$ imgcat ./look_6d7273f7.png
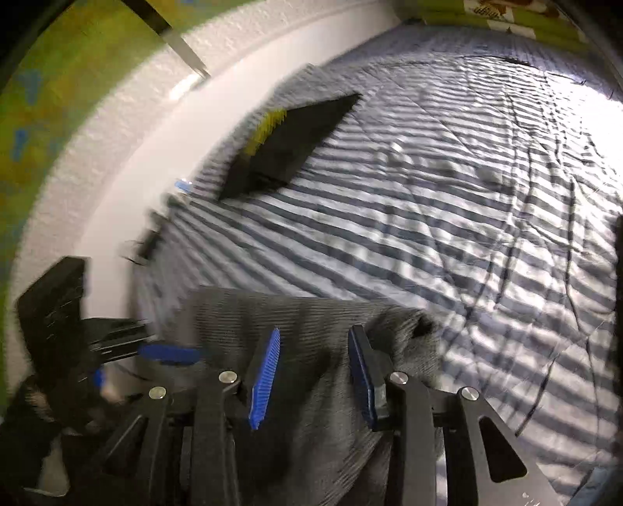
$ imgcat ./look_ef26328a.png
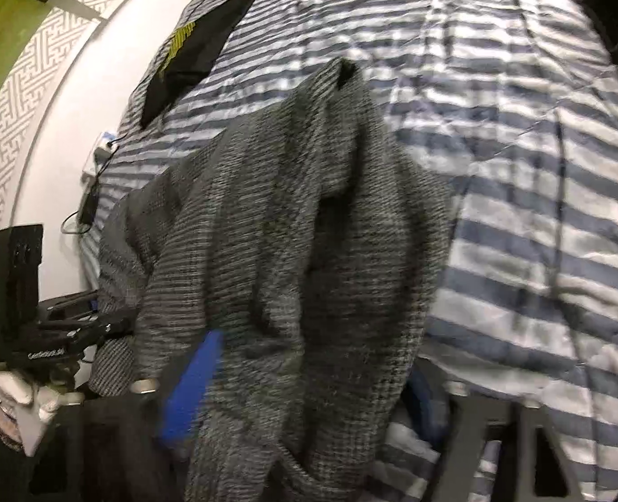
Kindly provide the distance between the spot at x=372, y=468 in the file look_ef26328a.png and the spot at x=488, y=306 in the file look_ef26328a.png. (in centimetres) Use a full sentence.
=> As the crow flies, the spot at x=372, y=468 in the file look_ef26328a.png to the spot at x=488, y=306 in the file look_ef26328a.png is 9.1 cm.
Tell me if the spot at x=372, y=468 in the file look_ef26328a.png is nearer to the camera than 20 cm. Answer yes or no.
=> Yes.
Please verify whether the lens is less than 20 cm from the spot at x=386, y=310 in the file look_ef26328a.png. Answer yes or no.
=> Yes.
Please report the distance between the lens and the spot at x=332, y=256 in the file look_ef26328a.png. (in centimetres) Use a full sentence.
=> The camera is separated from the spot at x=332, y=256 in the file look_ef26328a.png by 11.2 cm.
